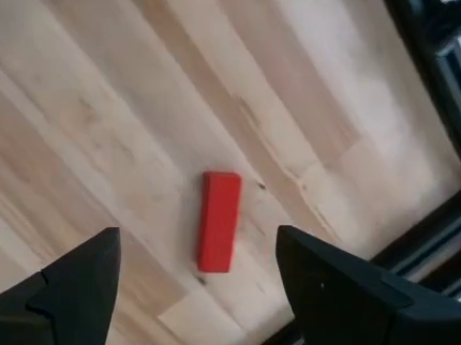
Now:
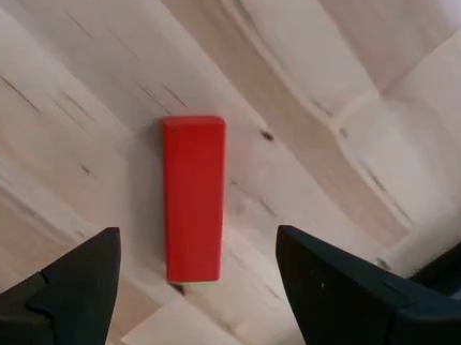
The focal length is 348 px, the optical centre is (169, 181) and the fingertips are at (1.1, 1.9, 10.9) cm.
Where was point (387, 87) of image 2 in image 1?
[327, 164]
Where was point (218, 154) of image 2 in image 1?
[236, 194]
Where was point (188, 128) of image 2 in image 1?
[220, 177]
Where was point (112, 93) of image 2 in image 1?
[179, 156]
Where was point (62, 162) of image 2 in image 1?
[142, 193]
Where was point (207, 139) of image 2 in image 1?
[231, 186]
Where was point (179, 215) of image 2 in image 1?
[211, 229]
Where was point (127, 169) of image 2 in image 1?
[180, 201]
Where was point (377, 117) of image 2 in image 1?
[323, 180]
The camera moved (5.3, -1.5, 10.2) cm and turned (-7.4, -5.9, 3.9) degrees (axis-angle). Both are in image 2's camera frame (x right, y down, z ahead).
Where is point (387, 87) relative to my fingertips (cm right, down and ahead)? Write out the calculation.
Same point in image 1: (327, 164)
Lens distortion: small, but the shift is too small to rely on once the turn is undone
Depth by eye ≈ 14.9 cm
Right of the camera = (x - centre x) × depth / focal length = (387 - 169) × 14.9 / 348 = 9.3 cm
Down from the camera = (y - centre y) × depth / focal length = (87 - 181) × 14.9 / 348 = -4.0 cm
Offset = (right, down, depth) - fingertips = (9.3, -4.0, 14.9) - (1.1, 1.9, 10.9) = (8.2, -5.9, 4.0) cm
Between the fingers? no
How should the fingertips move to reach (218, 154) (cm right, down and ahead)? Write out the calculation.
Same point in image 1: (236, 194)
Lens distortion: small
Without the rotation = (236, 194) rotated by (7.4, 5.9, -3.9) degrees = (274, 143)
Parallax in x = 274 - 218 = 56 px
Pixels from centre = 274 - 169 = 105 px
Depth = (focal length × move right - pixels from centre × move ahead) / parallax = (348 × 5.3 - 105 × 10.2) / 56 = (1844.4 - 1071) / 56 = 773.4 / 56 = 13.8 cm
Right of the camera = (x - centre x) × depth / focal length = (218 - 169) × 13.8 / 348 = 1.9 cm
Down from the camera = (y - centre y) × depth / focal length = (154 - 181) × 13.8 / 348 = -1.1 cm
Offset = (right, down, depth) - fingertips = (1.9, -1.1, 13.8) - (1.1, 1.9, 10.9) = (0.8, -3.0, 2.9) cm
Between the fingers? no
